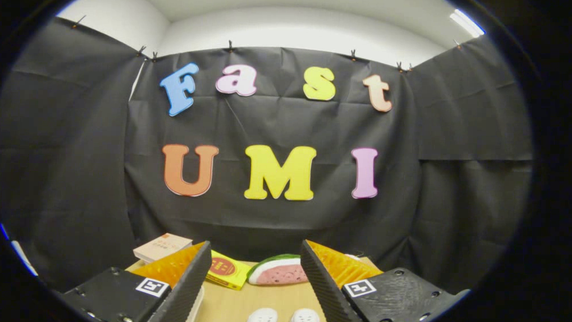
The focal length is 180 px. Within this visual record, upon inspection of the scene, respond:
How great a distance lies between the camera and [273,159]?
0.870 meters

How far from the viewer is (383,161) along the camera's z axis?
866 mm

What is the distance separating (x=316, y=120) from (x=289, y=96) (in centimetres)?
19.1

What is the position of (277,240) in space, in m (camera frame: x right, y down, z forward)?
(-0.033, 0.452, 0.837)

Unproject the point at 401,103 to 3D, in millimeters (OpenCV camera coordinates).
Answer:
(690, -378, 872)

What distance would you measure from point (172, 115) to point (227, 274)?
955mm

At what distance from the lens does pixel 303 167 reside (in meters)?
0.870

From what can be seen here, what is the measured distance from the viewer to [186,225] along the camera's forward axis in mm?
805

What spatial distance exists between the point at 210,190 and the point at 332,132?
0.684 metres

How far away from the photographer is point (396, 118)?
2.837ft

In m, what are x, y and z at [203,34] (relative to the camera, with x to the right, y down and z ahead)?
(-0.553, -1.061, 0.913)

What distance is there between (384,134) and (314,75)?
514 millimetres

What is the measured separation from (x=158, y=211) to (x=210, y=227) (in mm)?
311

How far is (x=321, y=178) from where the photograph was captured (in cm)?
86.9

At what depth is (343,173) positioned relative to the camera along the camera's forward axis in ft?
2.841

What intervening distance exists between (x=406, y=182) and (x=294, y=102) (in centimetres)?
78.5

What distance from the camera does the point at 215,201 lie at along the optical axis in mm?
839

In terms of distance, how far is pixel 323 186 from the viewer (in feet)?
2.841
